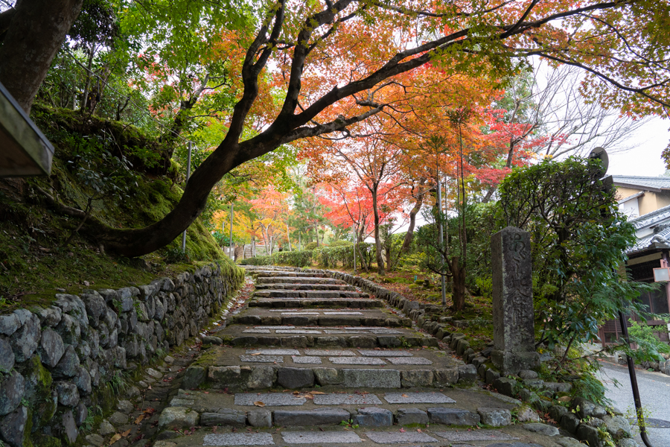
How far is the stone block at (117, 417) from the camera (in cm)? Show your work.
Opposite edges: (108, 418), (128, 418)
True span ≈ 18.3 cm
Span in pixels = 128 - 108 = 20 px
Focal length ≈ 370 px
Depth = focal length × true span / span in pixels = 370 × 18.3 / 20 = 338.6 cm
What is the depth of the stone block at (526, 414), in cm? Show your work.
Opposite edges: (513, 414), (538, 414)
True span ≈ 26.9 cm
Span in pixels = 538 - 513 = 25 px
Depth = focal length × true span / span in pixels = 370 × 26.9 / 25 = 398.1 cm
